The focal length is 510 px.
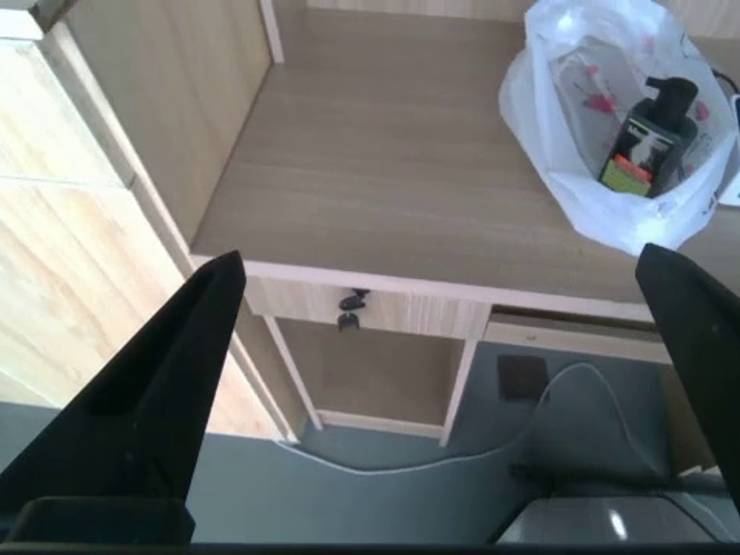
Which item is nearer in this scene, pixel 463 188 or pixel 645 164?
pixel 645 164

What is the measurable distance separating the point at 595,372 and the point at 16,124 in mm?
1107

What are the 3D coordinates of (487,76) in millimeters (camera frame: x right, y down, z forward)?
(150, -254, 654)

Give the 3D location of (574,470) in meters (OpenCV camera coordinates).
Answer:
(0.407, 0.385, 1.008)

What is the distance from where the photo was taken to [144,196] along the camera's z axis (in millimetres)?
433

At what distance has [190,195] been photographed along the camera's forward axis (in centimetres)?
49.7

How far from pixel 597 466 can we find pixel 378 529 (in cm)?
45.0

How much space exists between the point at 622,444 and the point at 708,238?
676mm

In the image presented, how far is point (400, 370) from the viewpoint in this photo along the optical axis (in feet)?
3.386

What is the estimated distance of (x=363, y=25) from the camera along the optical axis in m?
0.723

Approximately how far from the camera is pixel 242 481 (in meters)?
1.034

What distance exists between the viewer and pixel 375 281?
0.491 m

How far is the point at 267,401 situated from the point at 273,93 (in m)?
0.471

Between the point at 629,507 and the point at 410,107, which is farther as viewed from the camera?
the point at 629,507

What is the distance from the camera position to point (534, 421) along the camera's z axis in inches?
42.06

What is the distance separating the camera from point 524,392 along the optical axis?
1105 millimetres
